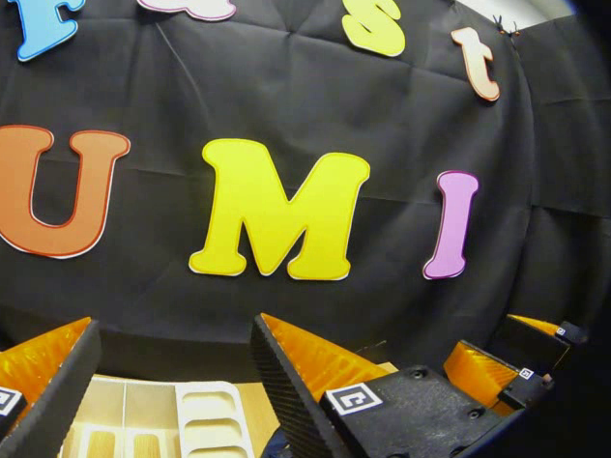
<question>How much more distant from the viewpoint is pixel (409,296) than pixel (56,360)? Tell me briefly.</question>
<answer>I'd say 26.1 in.</answer>
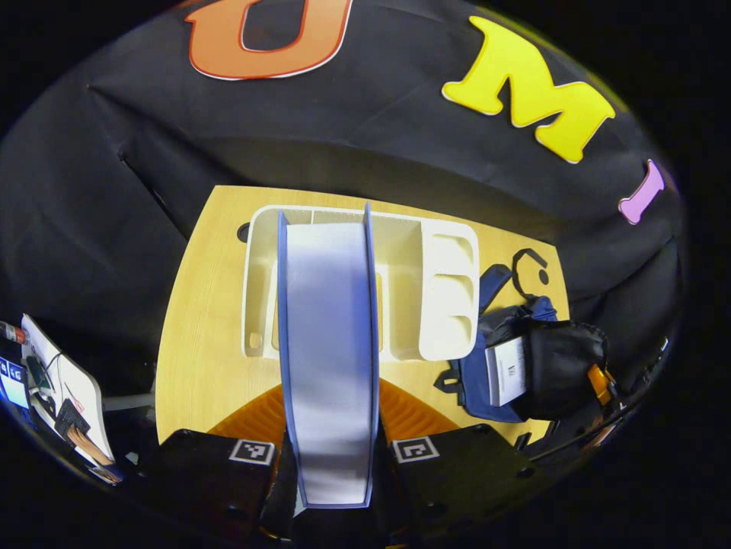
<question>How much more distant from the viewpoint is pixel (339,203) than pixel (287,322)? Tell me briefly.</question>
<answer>I'd say 18.5 in.</answer>
